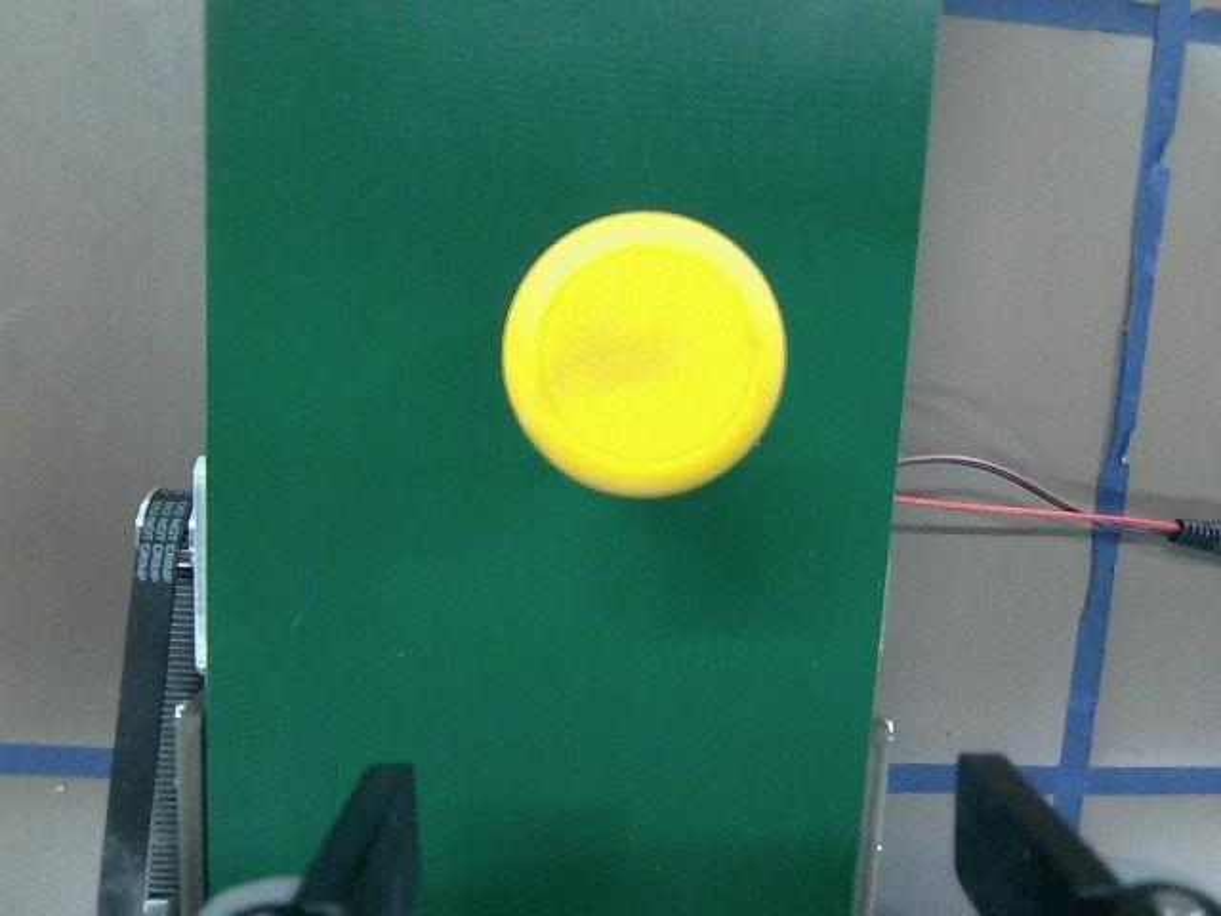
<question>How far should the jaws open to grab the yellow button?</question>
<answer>49 millimetres</answer>
